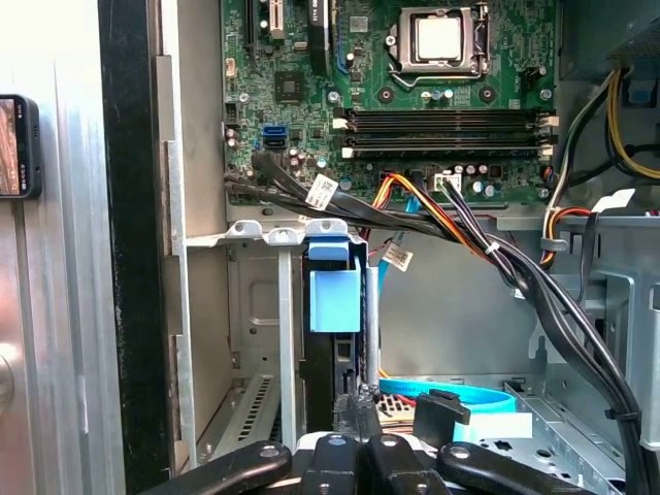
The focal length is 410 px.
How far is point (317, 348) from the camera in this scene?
0.577ft

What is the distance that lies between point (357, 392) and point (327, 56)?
19.1cm

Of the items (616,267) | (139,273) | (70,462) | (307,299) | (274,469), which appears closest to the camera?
(274,469)

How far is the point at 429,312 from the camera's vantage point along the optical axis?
33.2cm

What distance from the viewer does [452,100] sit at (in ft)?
0.98

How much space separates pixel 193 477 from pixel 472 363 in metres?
0.29

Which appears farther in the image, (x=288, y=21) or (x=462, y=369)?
(x=462, y=369)

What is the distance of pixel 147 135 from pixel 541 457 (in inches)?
10.35

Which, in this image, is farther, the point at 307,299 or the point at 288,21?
the point at 288,21

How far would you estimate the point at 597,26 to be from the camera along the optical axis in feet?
0.86

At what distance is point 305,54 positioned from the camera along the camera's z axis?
0.30m

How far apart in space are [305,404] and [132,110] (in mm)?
137

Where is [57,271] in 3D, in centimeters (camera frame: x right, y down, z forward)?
(-22.2, 1.6, 32.9)

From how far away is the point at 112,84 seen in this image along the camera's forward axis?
0.482ft

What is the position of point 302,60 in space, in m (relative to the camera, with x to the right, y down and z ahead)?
(-0.020, -0.141, 0.299)

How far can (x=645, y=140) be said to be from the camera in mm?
311

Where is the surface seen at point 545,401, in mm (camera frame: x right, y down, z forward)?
(164, 114, 308)

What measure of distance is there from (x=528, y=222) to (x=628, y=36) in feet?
0.43

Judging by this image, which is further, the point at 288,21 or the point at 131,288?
the point at 288,21

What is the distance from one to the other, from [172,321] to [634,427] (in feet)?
0.72

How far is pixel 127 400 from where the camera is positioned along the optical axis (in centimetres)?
15.6

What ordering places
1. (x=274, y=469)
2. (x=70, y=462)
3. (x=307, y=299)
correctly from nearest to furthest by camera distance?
(x=274, y=469), (x=307, y=299), (x=70, y=462)

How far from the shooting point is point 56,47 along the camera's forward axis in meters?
0.31
